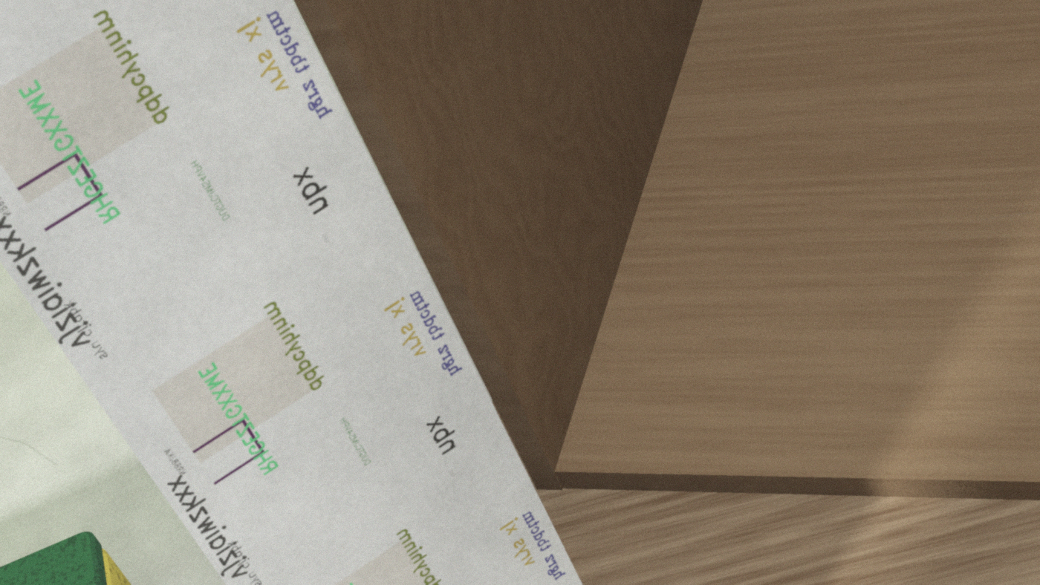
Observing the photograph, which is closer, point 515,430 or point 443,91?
point 443,91

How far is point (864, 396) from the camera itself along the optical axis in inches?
19.42

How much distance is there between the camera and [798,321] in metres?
0.516

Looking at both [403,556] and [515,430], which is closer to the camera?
[403,556]

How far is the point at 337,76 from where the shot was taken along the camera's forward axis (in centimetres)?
42.1

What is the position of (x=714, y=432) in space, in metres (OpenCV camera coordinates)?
(0.047, 0.034, 0.500)

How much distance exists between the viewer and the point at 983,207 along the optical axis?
1.717 feet

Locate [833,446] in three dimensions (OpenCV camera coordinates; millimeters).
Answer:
(73, 36, 486)

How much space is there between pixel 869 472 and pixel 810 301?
5.8cm

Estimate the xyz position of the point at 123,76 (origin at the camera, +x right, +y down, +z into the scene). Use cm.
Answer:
(-5.4, -3.0, 28.3)

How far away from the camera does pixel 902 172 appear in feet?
1.775

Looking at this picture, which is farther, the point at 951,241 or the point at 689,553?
the point at 951,241

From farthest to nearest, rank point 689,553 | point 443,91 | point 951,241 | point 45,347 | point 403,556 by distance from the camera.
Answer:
point 45,347 → point 951,241 → point 689,553 → point 443,91 → point 403,556

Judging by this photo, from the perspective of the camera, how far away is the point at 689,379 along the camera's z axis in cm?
51.5

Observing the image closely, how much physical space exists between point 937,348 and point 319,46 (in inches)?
6.82

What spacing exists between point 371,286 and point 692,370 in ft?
0.674

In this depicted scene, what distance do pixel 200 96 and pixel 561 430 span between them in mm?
237

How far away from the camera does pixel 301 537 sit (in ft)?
1.127

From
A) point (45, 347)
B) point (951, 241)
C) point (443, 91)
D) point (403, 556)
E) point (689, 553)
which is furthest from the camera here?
point (45, 347)

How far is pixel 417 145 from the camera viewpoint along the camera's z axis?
17.39 inches

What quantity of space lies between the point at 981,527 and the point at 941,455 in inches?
0.75

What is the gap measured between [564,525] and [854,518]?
0.234 ft

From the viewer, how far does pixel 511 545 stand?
369mm
